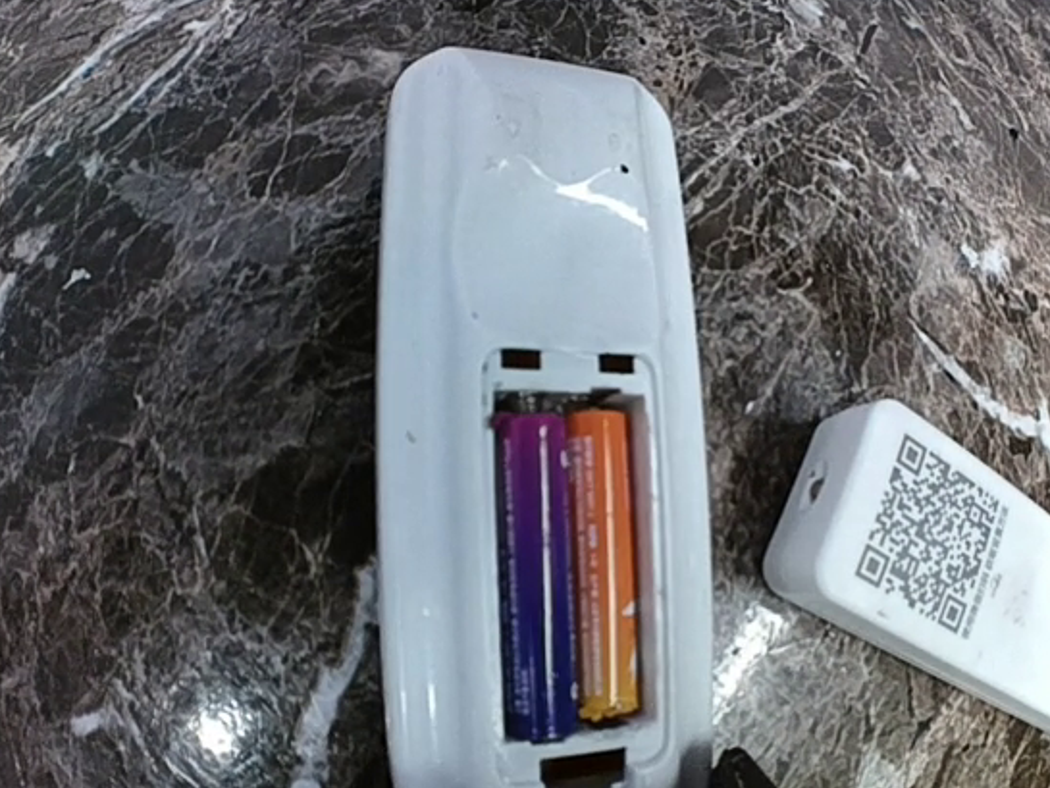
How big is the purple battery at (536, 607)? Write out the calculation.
Actual span ~ 4.2 cm
Endpoints: (529, 415), (542, 741)
Span in pixels = sqrt((542 - 529)**2 + (741 - 415)**2) = 326 px
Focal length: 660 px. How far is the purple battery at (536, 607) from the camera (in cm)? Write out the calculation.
Depth = focal length * actual span / span in pixels = 660 * 4.2 / 326 = 8.5 cm
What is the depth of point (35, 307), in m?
0.099
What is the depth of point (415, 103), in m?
0.092
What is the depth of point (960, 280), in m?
0.130
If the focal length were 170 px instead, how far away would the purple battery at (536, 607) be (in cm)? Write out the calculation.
Depth = focal length * actual span / span in pixels = 170 * 4.2 / 326 = 2.2 cm
